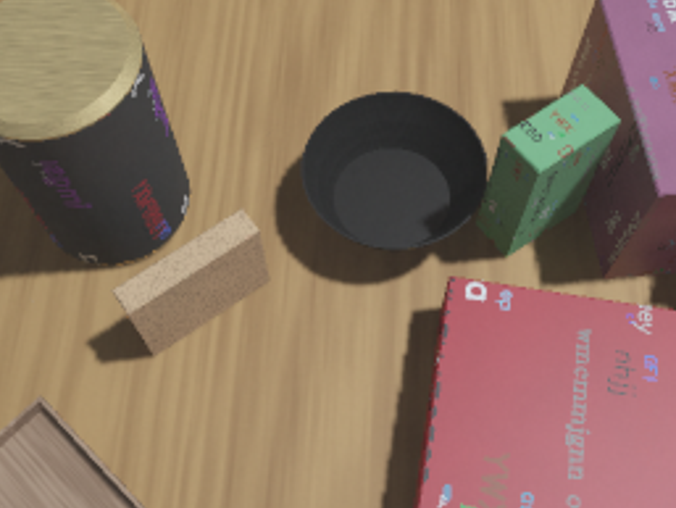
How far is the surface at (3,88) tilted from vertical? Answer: 90 deg
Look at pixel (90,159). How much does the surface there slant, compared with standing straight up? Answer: 0 deg
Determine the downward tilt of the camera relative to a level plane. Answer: 62 deg
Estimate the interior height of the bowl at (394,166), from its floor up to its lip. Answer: 26 mm
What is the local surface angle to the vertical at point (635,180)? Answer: 0 deg
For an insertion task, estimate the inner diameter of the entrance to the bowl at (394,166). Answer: 83 mm
